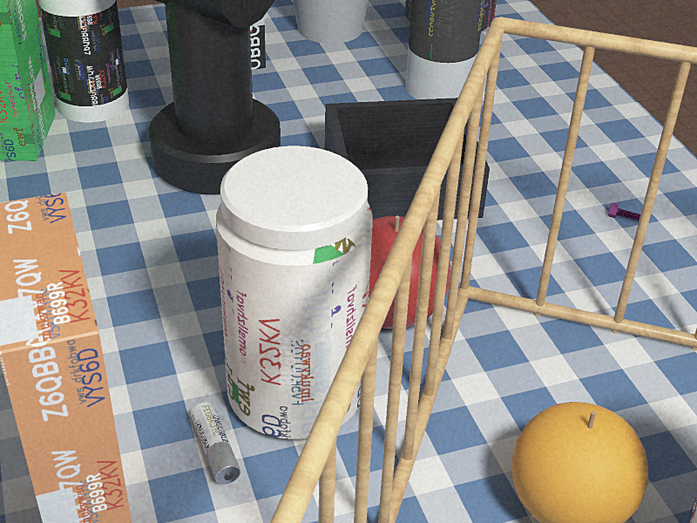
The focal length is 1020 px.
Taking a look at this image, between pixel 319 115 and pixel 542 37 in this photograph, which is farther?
pixel 319 115

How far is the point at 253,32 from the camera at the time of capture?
2.908 feet

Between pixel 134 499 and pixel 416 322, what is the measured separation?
18.3cm

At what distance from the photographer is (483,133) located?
0.593 meters

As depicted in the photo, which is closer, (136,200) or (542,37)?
(542,37)

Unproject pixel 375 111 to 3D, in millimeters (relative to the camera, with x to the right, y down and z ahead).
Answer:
(21, -116, 784)

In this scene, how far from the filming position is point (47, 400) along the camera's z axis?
395 mm

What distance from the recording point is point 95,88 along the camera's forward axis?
2.675ft

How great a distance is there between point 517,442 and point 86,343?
0.801ft

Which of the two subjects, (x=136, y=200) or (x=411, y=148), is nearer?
(x=136, y=200)

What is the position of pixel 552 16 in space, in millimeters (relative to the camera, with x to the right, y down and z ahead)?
(500, -598, 2491)

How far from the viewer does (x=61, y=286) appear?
15.86 inches

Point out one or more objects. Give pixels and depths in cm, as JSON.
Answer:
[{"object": "jar", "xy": [290, 281], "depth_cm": 49.7}, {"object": "battery", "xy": [215, 443], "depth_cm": 55.5}, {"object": "bolt", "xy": [622, 213], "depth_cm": 74.6}]

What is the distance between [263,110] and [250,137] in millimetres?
40

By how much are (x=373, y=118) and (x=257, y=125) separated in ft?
0.295

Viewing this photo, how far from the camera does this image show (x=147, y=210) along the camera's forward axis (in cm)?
74.2

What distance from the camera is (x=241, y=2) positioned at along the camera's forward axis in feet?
2.216

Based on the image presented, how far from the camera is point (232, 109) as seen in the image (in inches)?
29.07
